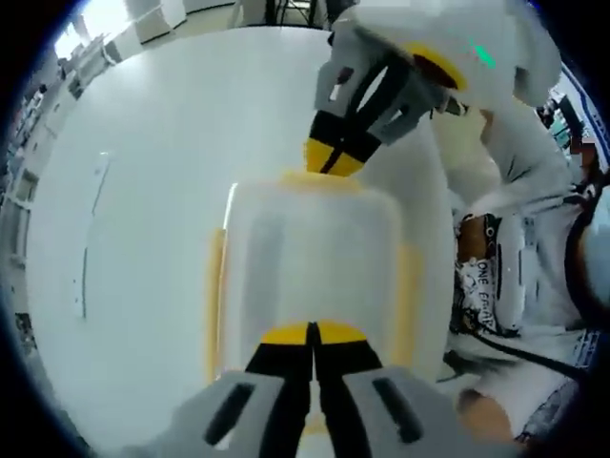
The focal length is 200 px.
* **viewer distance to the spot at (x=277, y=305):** 191mm
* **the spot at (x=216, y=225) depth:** 201mm
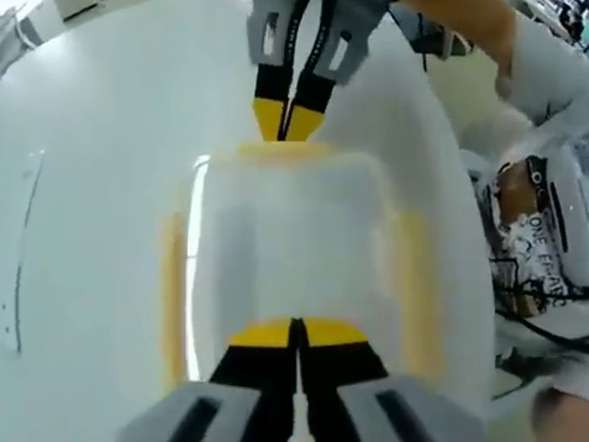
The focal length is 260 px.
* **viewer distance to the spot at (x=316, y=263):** 214mm
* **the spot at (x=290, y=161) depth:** 242mm
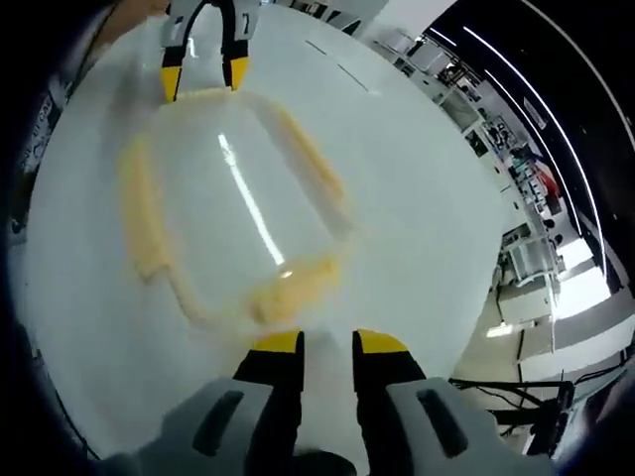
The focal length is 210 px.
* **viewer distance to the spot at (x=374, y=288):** 162mm
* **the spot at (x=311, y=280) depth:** 140mm
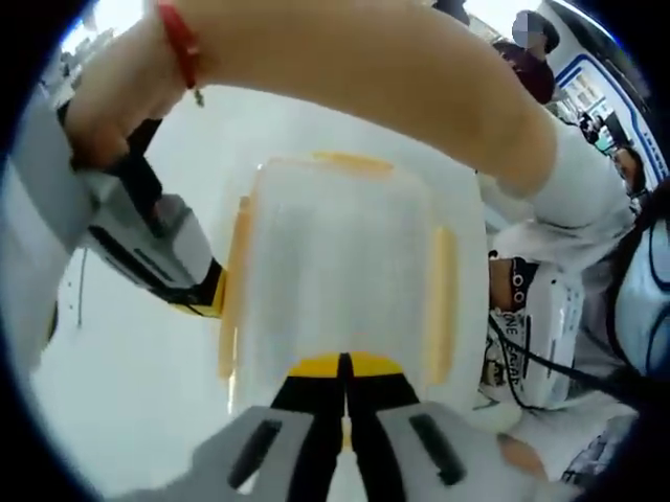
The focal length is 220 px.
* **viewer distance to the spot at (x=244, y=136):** 225mm
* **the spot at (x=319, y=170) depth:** 232mm
